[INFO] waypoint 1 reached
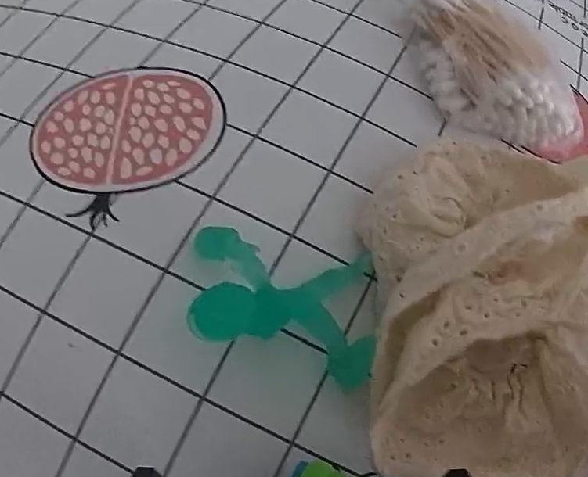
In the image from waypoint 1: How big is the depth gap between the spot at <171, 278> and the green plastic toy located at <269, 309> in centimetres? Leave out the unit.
2.1

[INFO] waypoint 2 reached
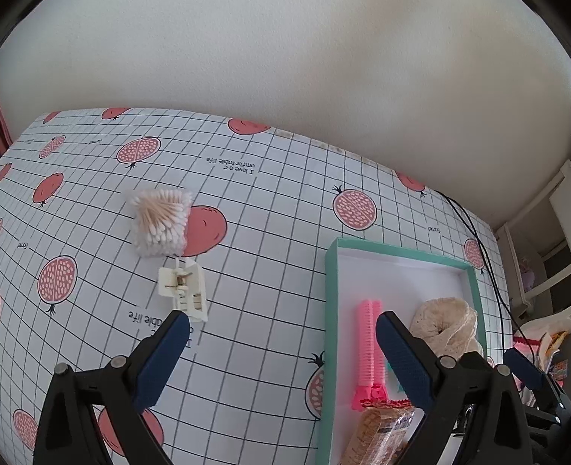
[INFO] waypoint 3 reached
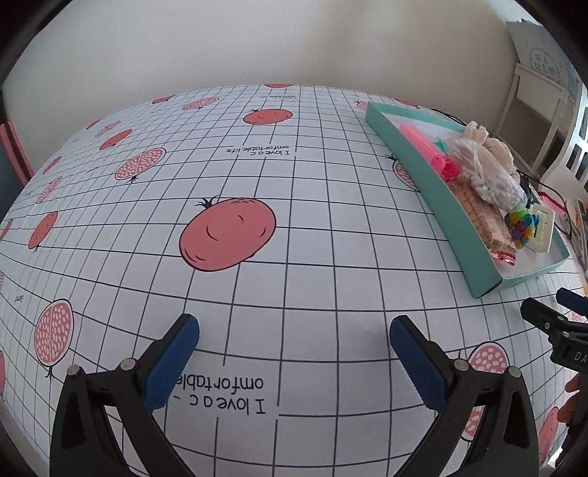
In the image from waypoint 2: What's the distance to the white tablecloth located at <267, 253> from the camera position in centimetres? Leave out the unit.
23.7

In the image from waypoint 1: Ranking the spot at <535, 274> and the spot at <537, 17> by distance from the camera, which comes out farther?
spot at <537, 17>

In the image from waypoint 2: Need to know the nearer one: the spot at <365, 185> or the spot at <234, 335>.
spot at <234, 335>

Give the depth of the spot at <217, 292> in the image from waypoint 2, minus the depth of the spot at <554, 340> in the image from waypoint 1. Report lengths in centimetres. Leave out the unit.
9.2

